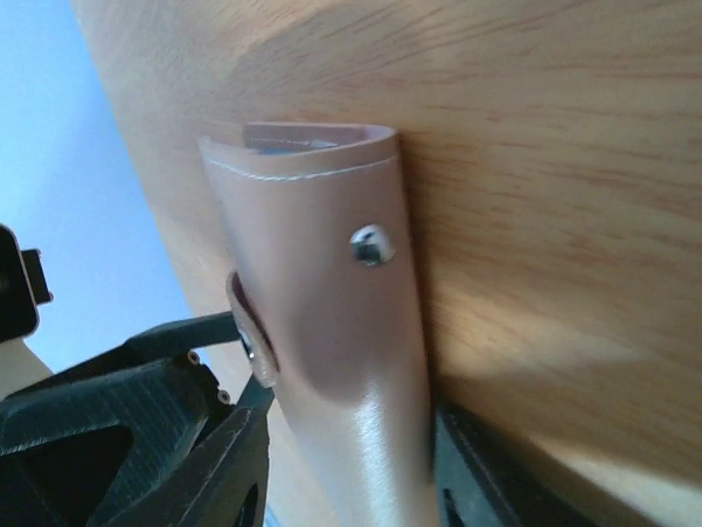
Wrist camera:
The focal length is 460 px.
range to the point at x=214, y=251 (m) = 0.254
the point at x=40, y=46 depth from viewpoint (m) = 0.438
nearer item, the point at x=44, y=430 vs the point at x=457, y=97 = point at x=457, y=97
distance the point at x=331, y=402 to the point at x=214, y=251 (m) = 0.184
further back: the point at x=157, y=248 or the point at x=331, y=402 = point at x=157, y=248
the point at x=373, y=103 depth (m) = 0.079
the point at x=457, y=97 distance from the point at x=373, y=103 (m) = 0.020
